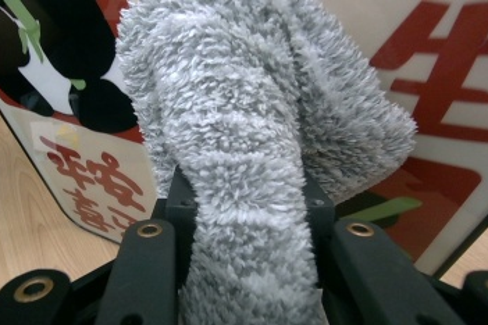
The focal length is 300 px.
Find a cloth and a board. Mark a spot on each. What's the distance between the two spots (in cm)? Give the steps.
Cloth: at (245, 139), depth ≈ 7.6 cm
Board: at (445, 104), depth ≈ 9.6 cm
Offset in the image plane ≈ 6.8 cm
Depth offset = 9.6 - 7.6 = 2.0 cm
Straight-line distance = √(offset in the image plane² + depth offset²) = √(6.8² + 2.0²) = 7.1 cm
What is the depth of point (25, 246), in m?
0.33
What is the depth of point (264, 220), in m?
0.07
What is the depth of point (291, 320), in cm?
6.9
